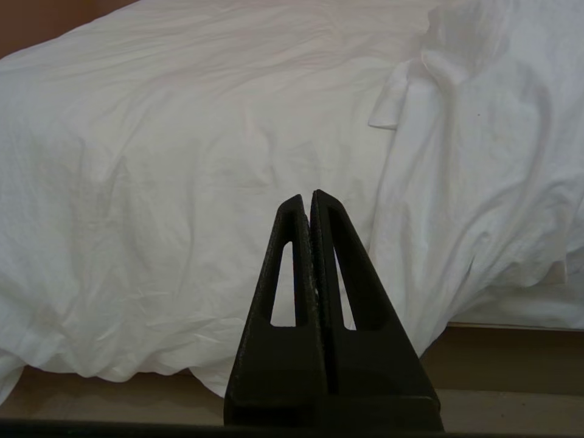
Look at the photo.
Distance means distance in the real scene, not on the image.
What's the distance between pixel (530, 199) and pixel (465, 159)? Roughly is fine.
7 cm

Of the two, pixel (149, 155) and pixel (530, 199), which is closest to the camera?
pixel (530, 199)

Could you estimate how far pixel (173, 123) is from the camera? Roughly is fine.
50 cm

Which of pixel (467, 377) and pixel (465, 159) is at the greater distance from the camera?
pixel (467, 377)

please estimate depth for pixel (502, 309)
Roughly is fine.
55 cm

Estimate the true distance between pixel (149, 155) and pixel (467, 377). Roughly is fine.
71 cm

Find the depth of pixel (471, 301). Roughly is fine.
46 cm

